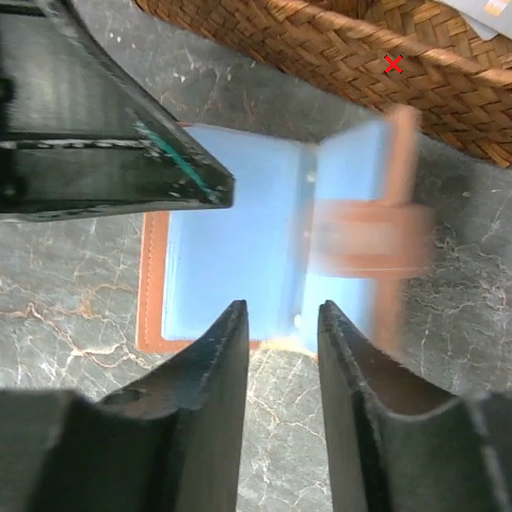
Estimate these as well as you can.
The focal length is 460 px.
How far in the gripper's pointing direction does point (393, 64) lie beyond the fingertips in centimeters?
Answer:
8.1 cm
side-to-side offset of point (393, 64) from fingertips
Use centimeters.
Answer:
right by 4.0 cm
